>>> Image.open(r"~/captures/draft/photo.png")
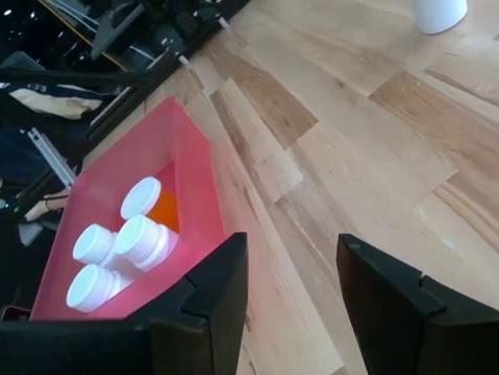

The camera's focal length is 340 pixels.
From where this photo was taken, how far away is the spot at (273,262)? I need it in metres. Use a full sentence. From the viewpoint of this photo, the spot at (273,262) is 0.266 m away.
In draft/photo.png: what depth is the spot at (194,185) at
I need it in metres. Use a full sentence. The z-distance from the camera to the spot at (194,185) is 0.318 m.
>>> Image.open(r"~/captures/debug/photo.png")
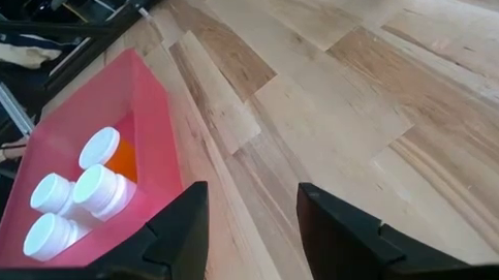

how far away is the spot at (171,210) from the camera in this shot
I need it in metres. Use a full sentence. Seen from the camera, the spot at (171,210) lies at a depth of 0.083 m.
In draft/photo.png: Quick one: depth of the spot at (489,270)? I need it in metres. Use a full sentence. From where the picture was taken, the spot at (489,270) is about 0.171 m away.
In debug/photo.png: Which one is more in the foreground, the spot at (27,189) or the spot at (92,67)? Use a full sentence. Out of the spot at (27,189) and the spot at (92,67), closest to the camera is the spot at (27,189).
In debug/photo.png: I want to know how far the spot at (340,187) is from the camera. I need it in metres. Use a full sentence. From the lens, the spot at (340,187) is about 0.230 m away.
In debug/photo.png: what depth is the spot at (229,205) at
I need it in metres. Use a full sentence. The range from the camera to the spot at (229,205) is 0.271 m.
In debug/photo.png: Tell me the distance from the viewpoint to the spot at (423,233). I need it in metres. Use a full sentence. The scene depth at the spot at (423,233) is 0.189 m.
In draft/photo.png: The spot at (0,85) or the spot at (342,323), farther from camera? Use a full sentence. Of the spot at (0,85) and the spot at (342,323), the one with the larger depth is the spot at (0,85).
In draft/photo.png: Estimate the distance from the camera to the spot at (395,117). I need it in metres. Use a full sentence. The range from the camera to the spot at (395,117) is 0.269 m.
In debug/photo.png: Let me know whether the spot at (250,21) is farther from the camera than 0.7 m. No
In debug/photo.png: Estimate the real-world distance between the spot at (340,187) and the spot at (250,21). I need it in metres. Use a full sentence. The spot at (340,187) and the spot at (250,21) sit about 0.270 m from each other.
